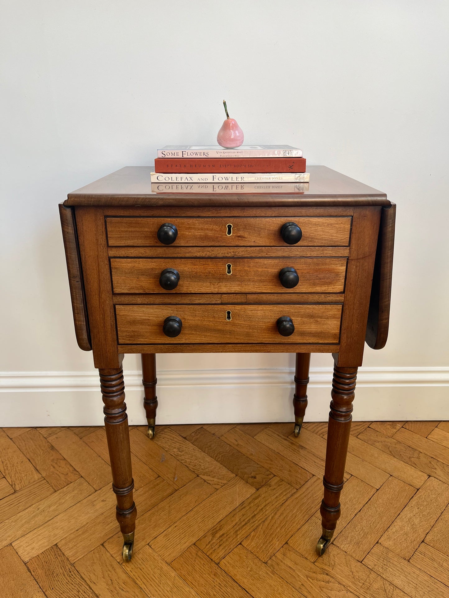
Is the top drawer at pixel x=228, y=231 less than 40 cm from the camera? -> no
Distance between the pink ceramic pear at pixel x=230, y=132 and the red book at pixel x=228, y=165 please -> 10.9 cm
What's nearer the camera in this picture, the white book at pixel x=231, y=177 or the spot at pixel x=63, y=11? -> the white book at pixel x=231, y=177
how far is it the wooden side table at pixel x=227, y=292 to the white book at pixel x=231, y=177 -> 19.2 cm
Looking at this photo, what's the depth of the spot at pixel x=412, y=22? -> 116.3 cm
